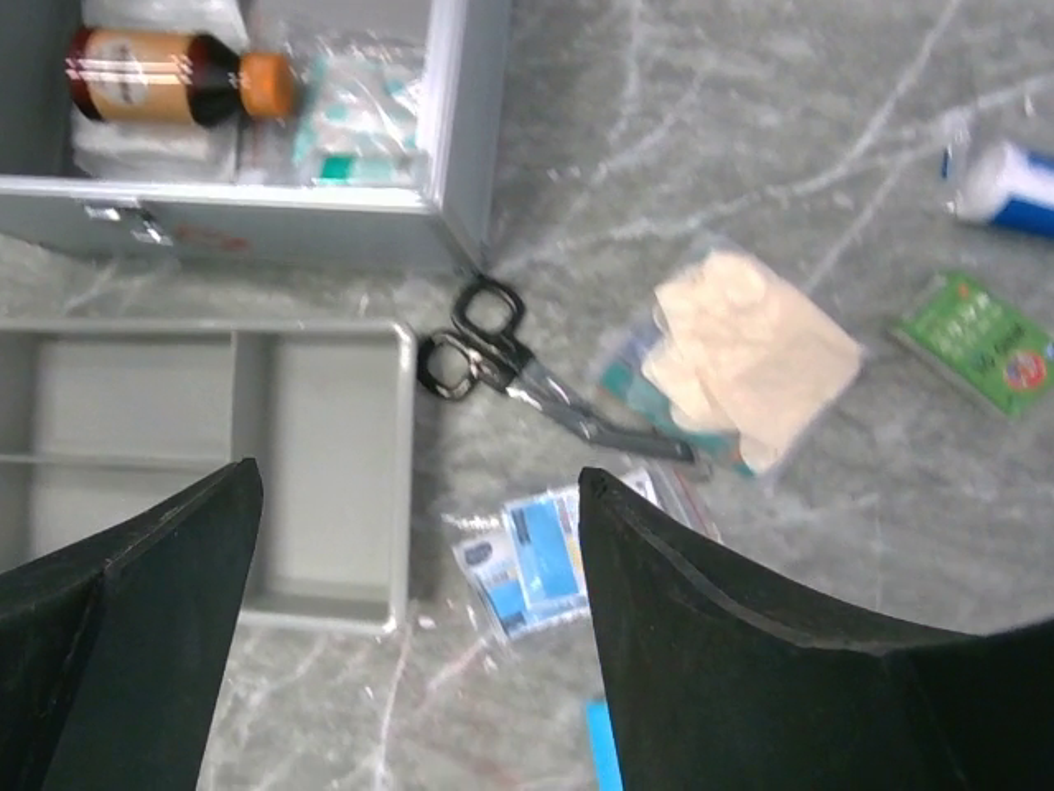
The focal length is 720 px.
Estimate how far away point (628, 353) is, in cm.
33.7
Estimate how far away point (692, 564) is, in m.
0.091
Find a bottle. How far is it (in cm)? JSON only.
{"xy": [168, 78], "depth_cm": 32.7}
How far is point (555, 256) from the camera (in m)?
0.346
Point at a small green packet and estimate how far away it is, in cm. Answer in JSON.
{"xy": [993, 353], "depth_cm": 29.1}
